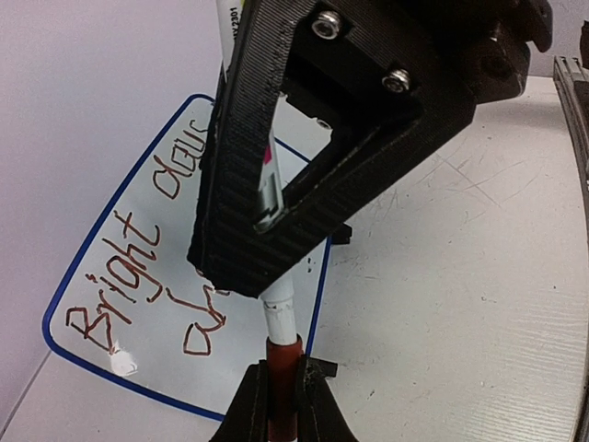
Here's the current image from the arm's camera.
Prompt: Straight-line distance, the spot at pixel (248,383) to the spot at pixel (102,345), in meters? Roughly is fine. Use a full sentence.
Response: From the spot at pixel (248,383) to the spot at pixel (102,345) it is 0.15 m.

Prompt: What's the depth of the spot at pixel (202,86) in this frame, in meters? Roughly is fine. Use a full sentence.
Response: The estimated depth of the spot at pixel (202,86) from the camera is 0.70 m.

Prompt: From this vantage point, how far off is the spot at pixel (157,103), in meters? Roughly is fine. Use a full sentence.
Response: The estimated depth of the spot at pixel (157,103) from the camera is 0.62 m.

